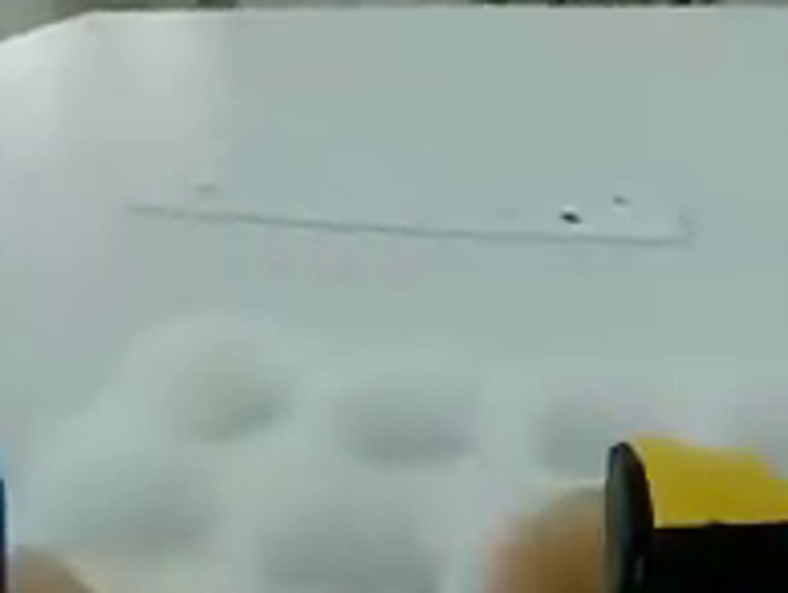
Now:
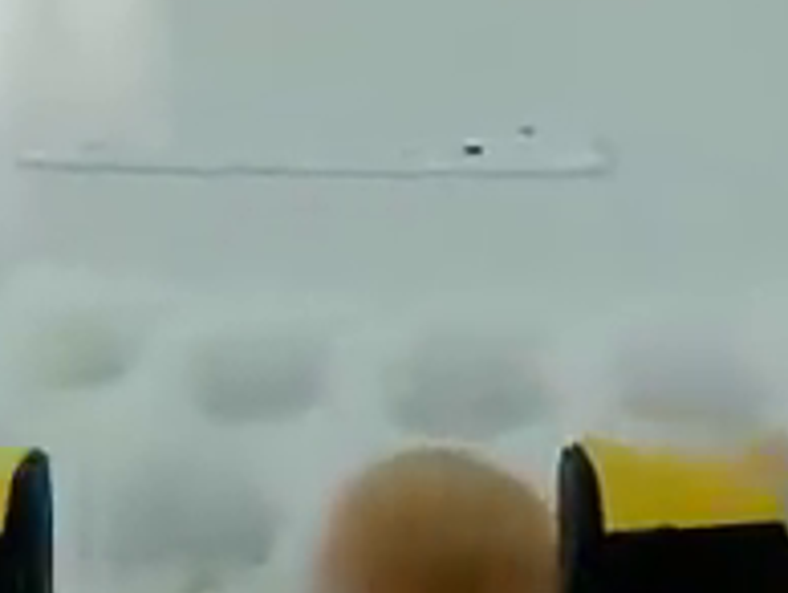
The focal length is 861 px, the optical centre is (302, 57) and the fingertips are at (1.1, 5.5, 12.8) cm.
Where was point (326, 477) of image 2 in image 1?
[450, 512]
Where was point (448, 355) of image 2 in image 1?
[547, 407]
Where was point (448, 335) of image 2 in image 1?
[547, 389]
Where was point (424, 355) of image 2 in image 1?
[524, 406]
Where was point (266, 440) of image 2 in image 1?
[385, 480]
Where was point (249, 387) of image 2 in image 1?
[373, 431]
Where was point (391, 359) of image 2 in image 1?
[494, 409]
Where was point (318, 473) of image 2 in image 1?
[442, 509]
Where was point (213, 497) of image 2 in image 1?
[347, 530]
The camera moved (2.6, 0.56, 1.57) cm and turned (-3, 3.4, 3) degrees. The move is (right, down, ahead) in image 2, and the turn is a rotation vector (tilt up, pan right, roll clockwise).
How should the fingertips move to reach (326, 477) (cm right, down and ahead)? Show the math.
Same point in image 1: (450, 512)
Lens distortion: too large to triangulate
Depth ~ 16.6 cm
Right of the camera ~ 0.5 cm
Down from the camera ~ 8.9 cm
Offset = (right, down, depth) - fingertips = (0.5, 8.9, 16.6) - (1.1, 5.5, 12.8) = (-0.6, 3.4, 3.8) cm
Is that point where the fingertips would close? no
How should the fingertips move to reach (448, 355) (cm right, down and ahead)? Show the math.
Same point in image 1: (547, 407)
Lens distortion: too large to triangulate
Depth ~ 20.5 cm
Right of the camera ~ 3.7 cm
Down from the camera ~ 7.5 cm
Offset = (right, down, depth) - fingertips = (3.7, 7.5, 20.5) - (1.1, 5.5, 12.8) = (2.6, 2.0, 7.7) cm
Is that point where the fingertips would close? no
